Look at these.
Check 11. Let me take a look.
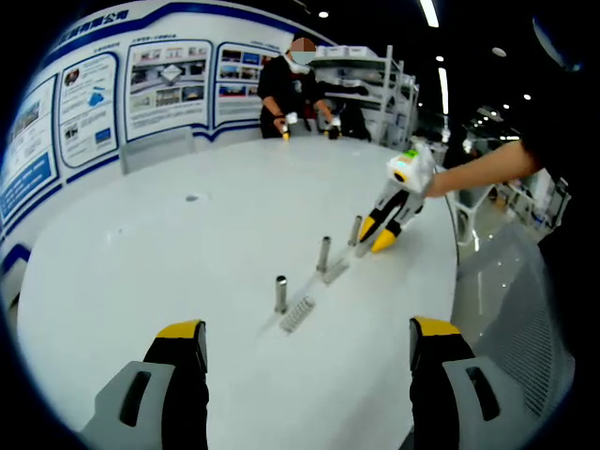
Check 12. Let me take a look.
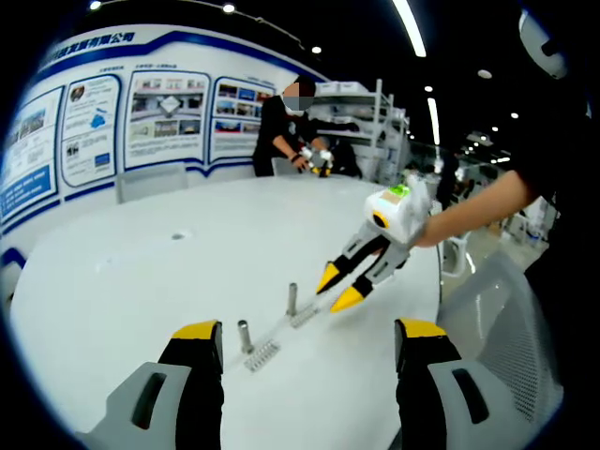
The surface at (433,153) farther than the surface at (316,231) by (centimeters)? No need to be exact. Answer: 310 centimetres.
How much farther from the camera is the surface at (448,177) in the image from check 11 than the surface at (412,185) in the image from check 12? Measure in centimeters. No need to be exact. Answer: 9 centimetres.
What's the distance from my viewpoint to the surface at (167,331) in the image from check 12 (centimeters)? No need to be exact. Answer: 21 centimetres.
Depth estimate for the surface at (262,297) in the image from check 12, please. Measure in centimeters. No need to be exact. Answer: 31 centimetres.
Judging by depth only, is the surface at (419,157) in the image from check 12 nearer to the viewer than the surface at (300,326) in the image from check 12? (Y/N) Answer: N.
